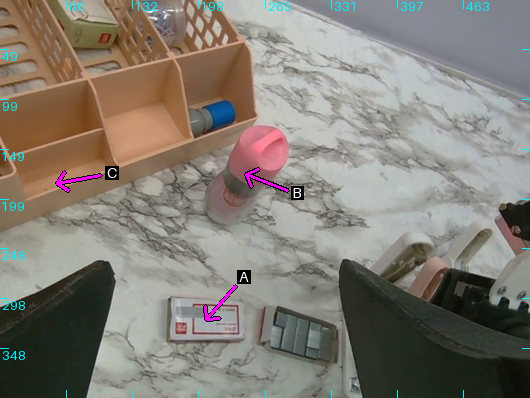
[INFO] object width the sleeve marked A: 3.5 centimetres
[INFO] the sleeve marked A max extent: 6.9 centimetres
